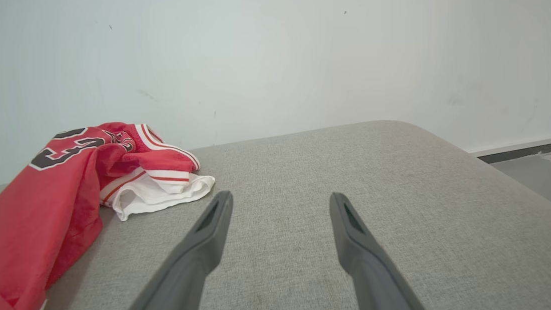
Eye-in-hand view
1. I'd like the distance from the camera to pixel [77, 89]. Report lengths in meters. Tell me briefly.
Pixel [77, 89] sits 0.627 m from the camera.
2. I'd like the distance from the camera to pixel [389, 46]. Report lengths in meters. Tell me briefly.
Pixel [389, 46] sits 0.650 m from the camera.
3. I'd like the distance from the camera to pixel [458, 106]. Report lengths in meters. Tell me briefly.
Pixel [458, 106] sits 0.762 m from the camera.
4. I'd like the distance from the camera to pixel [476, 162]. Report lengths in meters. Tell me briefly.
Pixel [476, 162] sits 0.307 m from the camera.
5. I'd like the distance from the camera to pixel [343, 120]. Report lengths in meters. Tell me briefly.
Pixel [343, 120] sits 0.735 m from the camera.
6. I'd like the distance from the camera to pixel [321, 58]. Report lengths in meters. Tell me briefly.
Pixel [321, 58] sits 0.648 m from the camera.
